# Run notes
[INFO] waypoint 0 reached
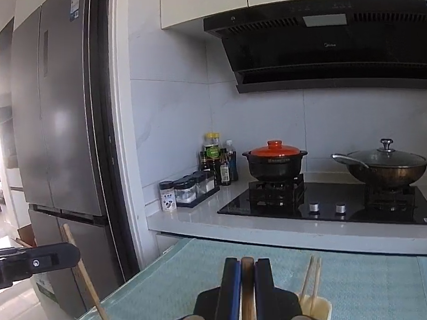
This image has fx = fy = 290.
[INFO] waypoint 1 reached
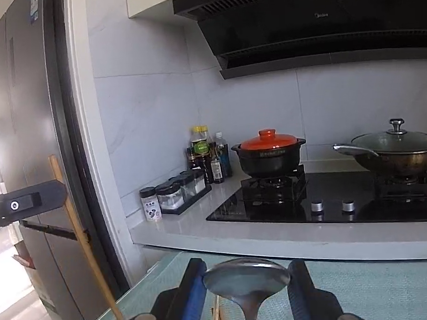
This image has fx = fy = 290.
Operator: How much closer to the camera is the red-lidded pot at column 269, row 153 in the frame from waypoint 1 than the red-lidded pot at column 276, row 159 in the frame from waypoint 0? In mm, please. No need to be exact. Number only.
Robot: 146
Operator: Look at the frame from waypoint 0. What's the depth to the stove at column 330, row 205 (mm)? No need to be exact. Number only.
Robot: 980
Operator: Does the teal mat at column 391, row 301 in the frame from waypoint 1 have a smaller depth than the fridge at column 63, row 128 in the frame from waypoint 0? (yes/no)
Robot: yes
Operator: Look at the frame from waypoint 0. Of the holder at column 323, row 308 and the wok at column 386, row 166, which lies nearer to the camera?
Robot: holder
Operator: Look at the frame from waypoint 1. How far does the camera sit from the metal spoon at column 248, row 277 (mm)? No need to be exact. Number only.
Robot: 119
